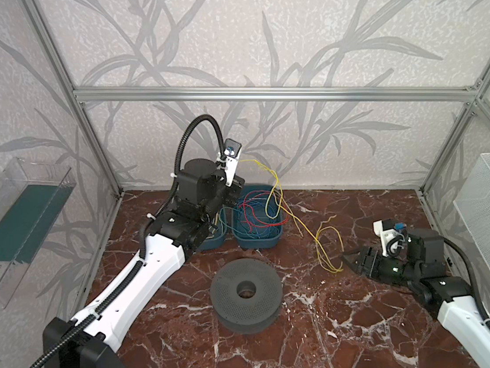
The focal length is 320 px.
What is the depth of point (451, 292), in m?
0.569
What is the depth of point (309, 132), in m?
1.102
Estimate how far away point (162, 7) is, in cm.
81.3
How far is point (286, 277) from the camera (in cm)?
100.4
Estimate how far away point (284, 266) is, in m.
1.023
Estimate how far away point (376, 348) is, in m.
0.864
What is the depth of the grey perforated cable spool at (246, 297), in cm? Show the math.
Edges: (211, 297), (281, 297)
Real size ~ 19.1 cm
Size in the image = 281 - 211 = 70 px
Depth = focal length * real size / size in the image = 320 * 19.1 / 70 = 87.3 cm
